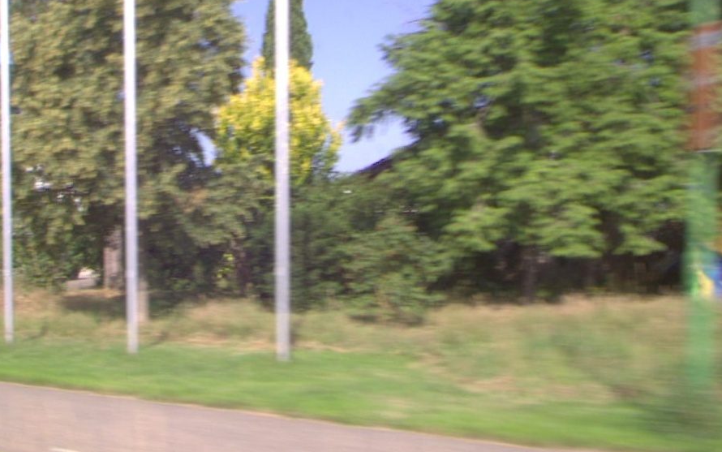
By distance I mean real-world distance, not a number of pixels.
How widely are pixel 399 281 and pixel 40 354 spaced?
6138mm

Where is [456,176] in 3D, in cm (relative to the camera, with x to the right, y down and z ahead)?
(165, -84, 1472)

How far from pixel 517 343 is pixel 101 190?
23.5 ft

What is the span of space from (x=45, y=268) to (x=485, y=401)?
1427 centimetres

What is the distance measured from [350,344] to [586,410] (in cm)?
508

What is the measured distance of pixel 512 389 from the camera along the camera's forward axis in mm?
8500

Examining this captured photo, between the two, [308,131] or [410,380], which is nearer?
[410,380]

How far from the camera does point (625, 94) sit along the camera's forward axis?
1531 centimetres

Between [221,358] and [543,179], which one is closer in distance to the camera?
[221,358]

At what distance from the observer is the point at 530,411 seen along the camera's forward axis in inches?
289

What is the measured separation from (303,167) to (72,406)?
13.0 meters

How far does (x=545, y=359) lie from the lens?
31.2 feet

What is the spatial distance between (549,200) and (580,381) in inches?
249

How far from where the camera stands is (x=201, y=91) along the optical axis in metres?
13.9

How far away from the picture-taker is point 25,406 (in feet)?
23.8

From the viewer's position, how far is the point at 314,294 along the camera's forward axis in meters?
17.1

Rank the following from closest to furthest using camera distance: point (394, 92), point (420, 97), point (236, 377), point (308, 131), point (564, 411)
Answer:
point (564, 411) → point (236, 377) → point (420, 97) → point (394, 92) → point (308, 131)

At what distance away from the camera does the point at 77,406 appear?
7.37 meters

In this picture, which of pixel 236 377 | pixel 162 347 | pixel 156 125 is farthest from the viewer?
pixel 156 125

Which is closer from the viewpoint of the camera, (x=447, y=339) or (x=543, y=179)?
(x=447, y=339)

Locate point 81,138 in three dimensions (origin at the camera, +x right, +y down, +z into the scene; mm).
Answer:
(-4754, -1454, 13068)

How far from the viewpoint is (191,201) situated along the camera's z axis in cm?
1414

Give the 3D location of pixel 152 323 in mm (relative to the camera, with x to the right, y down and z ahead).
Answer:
(-3727, 1670, 13790)
